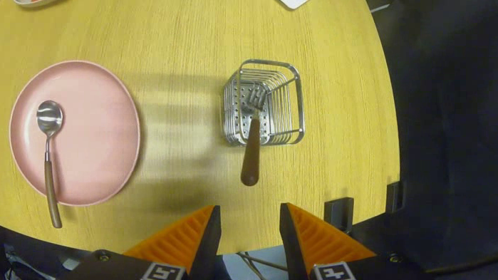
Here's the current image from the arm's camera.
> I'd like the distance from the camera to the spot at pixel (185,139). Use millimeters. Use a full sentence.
The distance between the lens and the spot at pixel (185,139) is 314 millimeters.
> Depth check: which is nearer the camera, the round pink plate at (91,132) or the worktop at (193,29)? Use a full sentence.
Between the round pink plate at (91,132) and the worktop at (193,29), the lens is nearest to the round pink plate.
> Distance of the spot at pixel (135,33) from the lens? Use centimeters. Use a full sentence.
In camera coordinates, the spot at pixel (135,33) has a depth of 29.6 centimeters.
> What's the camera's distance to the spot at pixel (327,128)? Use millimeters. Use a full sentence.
The spot at pixel (327,128) has a depth from the camera of 399 millimeters.
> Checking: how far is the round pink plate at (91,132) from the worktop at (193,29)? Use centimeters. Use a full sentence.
The distance from the round pink plate at (91,132) to the worktop at (193,29) is 23.9 centimeters.
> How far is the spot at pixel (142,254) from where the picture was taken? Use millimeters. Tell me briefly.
The spot at pixel (142,254) sits 86 millimeters from the camera.
